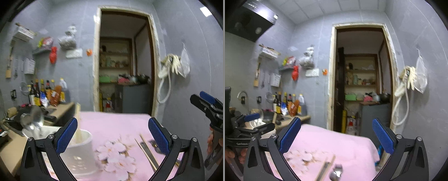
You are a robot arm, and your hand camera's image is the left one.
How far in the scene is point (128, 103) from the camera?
1.284m

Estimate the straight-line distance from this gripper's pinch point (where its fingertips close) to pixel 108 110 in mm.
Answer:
1722

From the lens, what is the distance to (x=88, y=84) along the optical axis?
0.827 m

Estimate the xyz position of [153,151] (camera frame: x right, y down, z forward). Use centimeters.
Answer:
(14.1, 19.5, 22.0)

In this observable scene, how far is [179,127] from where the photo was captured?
0.638 metres

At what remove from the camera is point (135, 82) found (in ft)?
4.609

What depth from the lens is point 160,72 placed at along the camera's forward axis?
0.800 m

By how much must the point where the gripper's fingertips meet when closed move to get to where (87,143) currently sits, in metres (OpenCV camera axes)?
(-0.043, 0.054, -0.001)

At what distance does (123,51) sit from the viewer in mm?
2013

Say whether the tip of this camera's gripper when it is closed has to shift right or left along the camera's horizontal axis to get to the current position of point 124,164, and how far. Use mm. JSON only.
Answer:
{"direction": "right", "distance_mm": 36}

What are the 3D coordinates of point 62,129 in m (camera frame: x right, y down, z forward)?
(-0.054, 0.039, 0.076)

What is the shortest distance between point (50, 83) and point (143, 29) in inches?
72.88

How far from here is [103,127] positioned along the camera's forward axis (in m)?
0.382

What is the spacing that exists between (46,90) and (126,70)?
6.268 feet

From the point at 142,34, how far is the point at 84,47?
1346mm

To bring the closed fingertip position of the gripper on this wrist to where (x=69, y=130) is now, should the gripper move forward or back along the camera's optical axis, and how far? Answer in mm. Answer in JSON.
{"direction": "back", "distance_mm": 48}

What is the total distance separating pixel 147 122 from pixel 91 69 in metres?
0.682

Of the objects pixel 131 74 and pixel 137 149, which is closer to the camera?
pixel 137 149

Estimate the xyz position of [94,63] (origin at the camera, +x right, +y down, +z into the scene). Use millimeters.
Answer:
(-177, -306, 803)

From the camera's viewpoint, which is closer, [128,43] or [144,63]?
[144,63]

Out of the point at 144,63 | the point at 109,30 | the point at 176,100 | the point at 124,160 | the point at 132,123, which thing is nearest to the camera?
the point at 124,160

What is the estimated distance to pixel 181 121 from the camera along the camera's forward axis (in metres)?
0.624

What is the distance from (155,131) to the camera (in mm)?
81

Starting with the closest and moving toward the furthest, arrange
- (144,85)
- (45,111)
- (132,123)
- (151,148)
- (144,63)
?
(151,148), (132,123), (45,111), (144,85), (144,63)

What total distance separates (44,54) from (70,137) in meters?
1.094

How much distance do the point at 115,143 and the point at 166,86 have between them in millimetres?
937

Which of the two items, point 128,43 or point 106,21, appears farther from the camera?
point 128,43
